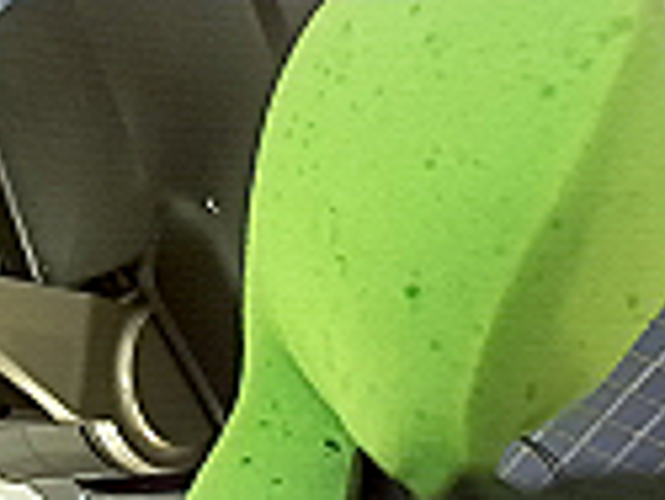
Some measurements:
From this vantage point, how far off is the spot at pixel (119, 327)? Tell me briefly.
It's about 29.6 cm away.
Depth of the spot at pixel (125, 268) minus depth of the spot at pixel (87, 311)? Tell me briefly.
Just about 11.0 cm.
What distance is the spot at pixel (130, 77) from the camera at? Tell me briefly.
Looks like 30.2 cm.
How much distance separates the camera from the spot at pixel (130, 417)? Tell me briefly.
Close to 28.6 cm.
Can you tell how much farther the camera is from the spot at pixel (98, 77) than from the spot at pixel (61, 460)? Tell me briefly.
5.0 cm.
